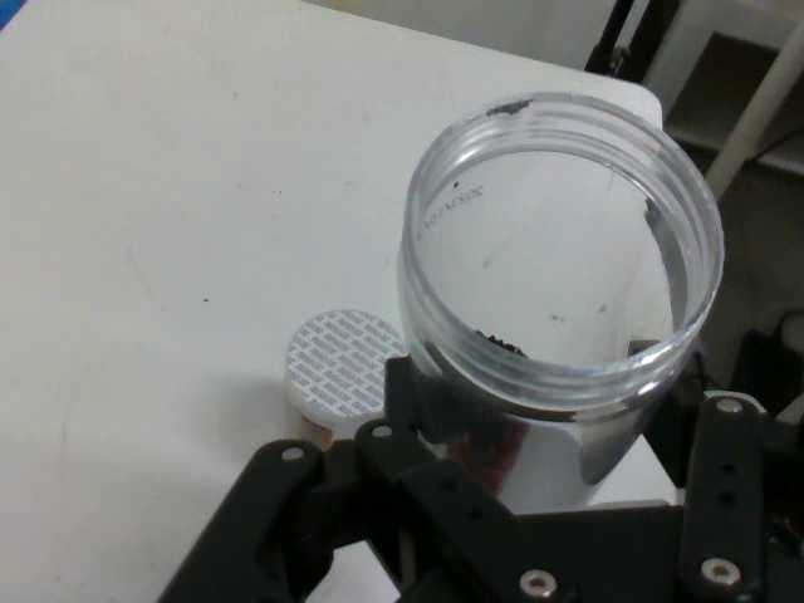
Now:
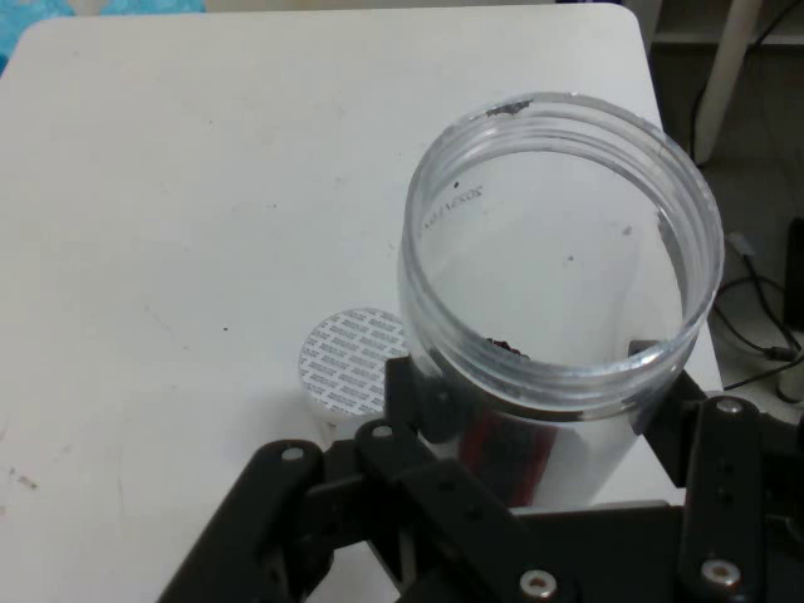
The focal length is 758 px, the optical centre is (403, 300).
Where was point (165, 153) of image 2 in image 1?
[183, 115]
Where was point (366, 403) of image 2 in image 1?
[346, 405]
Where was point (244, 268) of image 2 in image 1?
[238, 245]
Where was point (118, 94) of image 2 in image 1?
[150, 46]
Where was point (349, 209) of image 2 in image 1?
[354, 214]
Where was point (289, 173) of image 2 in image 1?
[302, 166]
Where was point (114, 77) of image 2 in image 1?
[150, 28]
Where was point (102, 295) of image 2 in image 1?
[89, 237]
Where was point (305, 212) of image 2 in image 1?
[310, 207]
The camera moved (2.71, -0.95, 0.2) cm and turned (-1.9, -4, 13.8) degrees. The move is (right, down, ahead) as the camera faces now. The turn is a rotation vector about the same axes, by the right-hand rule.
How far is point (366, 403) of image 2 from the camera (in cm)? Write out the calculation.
Match in image 1: (346, 405)
Lens distortion: small
Corrected for the turn = (346, 405) rotated by (1.9, 4, -13.8) degrees = (422, 384)
Shift in x = 422 − 366 = 56 px
Pixels from centre = 422 − 403 = 19 px
Depth = (focal length × move right − pixels from centre × move ahead) / shift = (758 × 2.71 − 19 × 0.2) / 56 = (2054.18 − 3.8) / 56 = 2050.38 / 56 = 36.6 cm
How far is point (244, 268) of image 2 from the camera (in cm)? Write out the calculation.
Match in image 1: (238, 245)
Lens distortion: small
Corrected for the turn = (238, 245) rotated by (1.9, 4, -13.8) degrees = (281, 255)
Shift in x = 281 − 244 = 37 px
Pixels from centre = 281 − 403 = -122 px
Depth = (focal length × move right − pixels from centre × move ahead) / shift = (758 × 2.71 − (-122) × 0.2) / 37 = (2054.18 − (-24.4)) / 37 = 2078.58 / 37 = 56.2 cm
